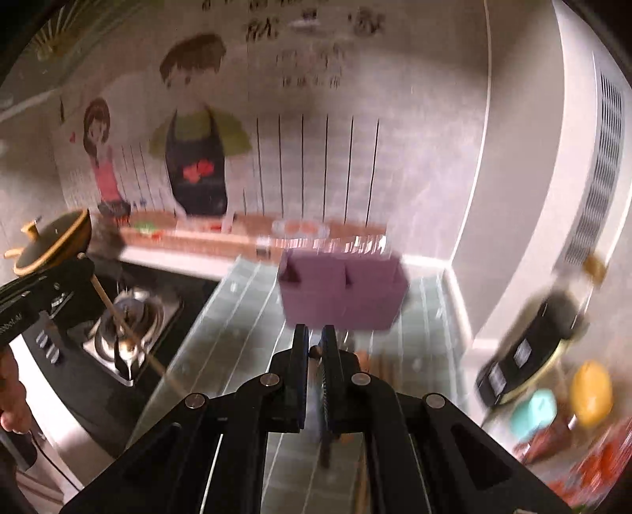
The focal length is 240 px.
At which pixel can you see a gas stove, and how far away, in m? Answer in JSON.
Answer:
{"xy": [130, 320], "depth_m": 0.339}

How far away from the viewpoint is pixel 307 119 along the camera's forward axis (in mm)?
339

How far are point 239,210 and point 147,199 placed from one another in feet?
0.93

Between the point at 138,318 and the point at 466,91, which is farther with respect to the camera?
the point at 138,318

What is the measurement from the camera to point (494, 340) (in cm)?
28.6

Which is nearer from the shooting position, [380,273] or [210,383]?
[210,383]

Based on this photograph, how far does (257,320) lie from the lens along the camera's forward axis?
403 millimetres

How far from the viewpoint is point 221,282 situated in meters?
0.46

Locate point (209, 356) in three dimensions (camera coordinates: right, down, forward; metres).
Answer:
(-0.166, 0.139, 0.338)

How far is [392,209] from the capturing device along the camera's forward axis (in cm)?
40.8

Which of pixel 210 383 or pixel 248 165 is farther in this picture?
pixel 248 165

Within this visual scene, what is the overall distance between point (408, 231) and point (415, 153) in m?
0.15

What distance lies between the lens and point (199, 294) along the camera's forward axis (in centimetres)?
44.2

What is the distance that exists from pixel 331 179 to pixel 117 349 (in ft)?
1.51

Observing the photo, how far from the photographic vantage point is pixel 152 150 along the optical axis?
41.0 centimetres

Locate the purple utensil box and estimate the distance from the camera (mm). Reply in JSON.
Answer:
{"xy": [344, 295], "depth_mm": 331}

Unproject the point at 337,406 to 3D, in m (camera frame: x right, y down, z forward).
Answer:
(0.007, 0.041, 0.064)

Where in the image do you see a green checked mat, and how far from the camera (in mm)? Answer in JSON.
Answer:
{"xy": [237, 316], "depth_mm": 406}

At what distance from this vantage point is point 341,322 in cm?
36.9

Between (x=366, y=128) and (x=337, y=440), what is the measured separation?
44.4 cm
